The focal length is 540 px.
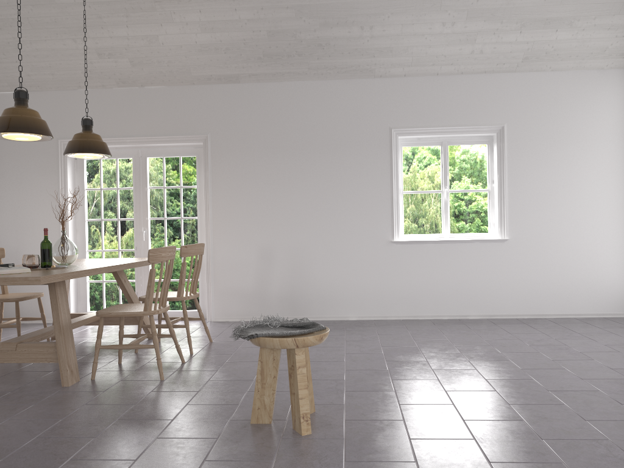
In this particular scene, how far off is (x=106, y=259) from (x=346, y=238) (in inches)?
97.8

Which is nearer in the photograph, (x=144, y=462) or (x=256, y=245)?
(x=144, y=462)

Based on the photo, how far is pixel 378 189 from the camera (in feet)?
19.4

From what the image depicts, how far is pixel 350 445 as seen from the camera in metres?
2.48

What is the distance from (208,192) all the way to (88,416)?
341 cm

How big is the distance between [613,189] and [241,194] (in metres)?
4.00

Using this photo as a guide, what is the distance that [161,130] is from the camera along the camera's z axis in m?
6.05

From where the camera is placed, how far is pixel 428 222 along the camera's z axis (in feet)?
20.0

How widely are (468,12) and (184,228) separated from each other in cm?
378

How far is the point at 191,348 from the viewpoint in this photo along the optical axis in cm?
444

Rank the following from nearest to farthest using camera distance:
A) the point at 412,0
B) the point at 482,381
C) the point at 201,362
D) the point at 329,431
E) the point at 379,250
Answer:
the point at 329,431 < the point at 482,381 < the point at 201,362 < the point at 412,0 < the point at 379,250

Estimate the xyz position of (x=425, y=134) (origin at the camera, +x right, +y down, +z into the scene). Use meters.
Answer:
(1.23, -1.08, 5.90)

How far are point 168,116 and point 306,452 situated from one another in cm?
457

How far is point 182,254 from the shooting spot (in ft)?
14.6

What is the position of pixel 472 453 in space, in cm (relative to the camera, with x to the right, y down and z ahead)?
(70, 96, 236)

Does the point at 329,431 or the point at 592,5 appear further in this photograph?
the point at 592,5

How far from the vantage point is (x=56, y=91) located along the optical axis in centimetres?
612

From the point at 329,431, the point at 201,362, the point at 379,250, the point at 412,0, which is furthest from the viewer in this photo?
the point at 379,250

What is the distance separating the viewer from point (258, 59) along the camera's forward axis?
5.72 metres

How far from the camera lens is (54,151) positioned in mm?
6130

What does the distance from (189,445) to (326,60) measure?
4319mm

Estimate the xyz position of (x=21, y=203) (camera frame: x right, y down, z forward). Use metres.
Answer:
(-3.31, -0.35, 6.16)

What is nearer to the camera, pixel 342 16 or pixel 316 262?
pixel 342 16
